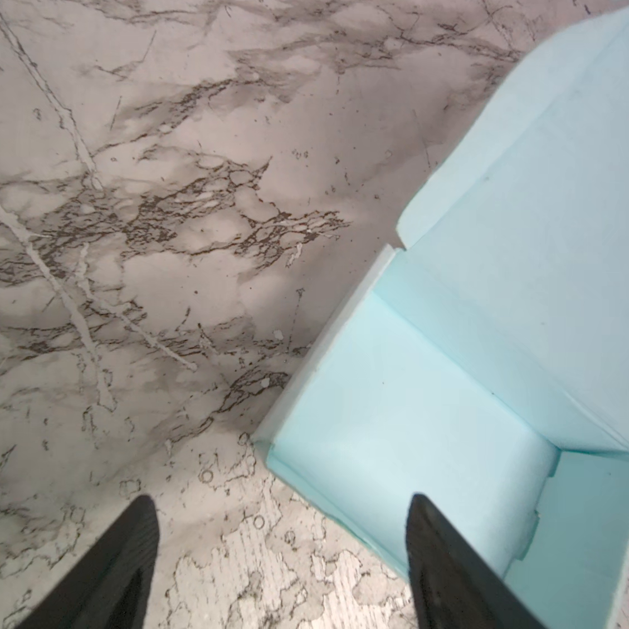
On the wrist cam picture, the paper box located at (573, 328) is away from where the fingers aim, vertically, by 0.8 centimetres up.
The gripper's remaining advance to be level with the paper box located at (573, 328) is 7.5 centimetres.
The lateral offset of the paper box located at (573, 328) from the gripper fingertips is 12.6 centimetres to the right.
